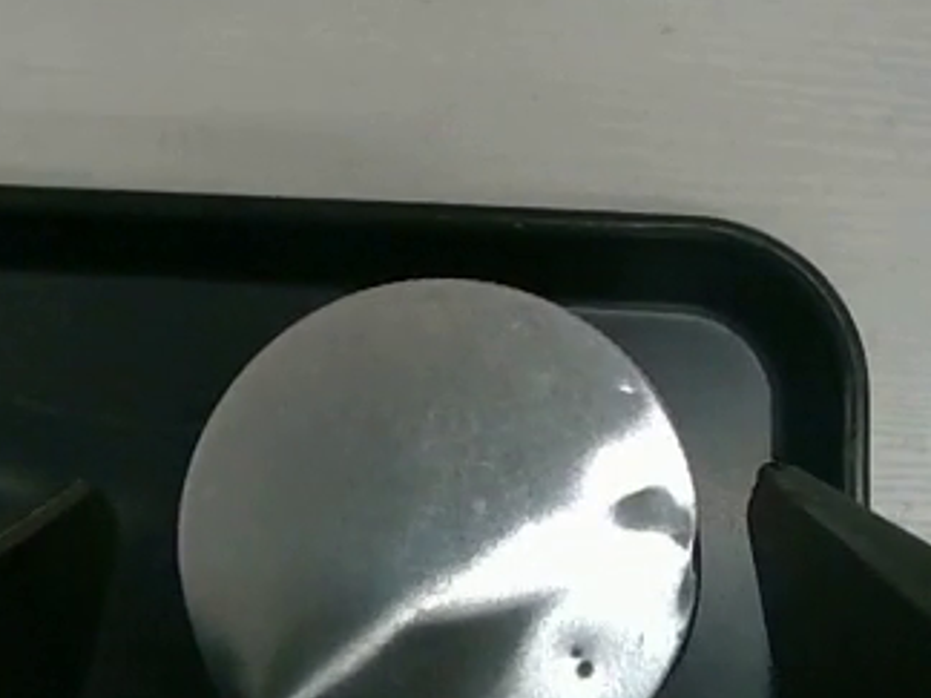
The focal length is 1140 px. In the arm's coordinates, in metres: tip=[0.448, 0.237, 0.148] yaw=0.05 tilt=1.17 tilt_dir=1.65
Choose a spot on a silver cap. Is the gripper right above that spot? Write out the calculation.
Silver cap: at (438, 547)
Where the gripper would land: (426, 501)
Gap right in the image ≈ 0.003 m
Gap up in the image ≈ -0.007 m
Image right, in the arm's axes = (cos(yaw), sin(yaw)) = (cos(0.05), sin(0.05)) = (0.999, 0.050)
Image up, in the arm's axes = (-sin(yaw), cos(yaw)) = (-0.050, 0.999)
Move = gap right × image right + gap up × image up = 0.003 × (0.999, 0.050) + (-0.007) × (-0.050, 0.999) = (0.003, -0.007) m
Target = tip + move = (0.448, 0.237) + (0.003, -0.007) = (0.451, 0.230) m
Distance to move = √(0.003² + (-0.007)²) = 0.008 m
Lined up (within 0.02 m)? 0.008 < 0.02, so yes
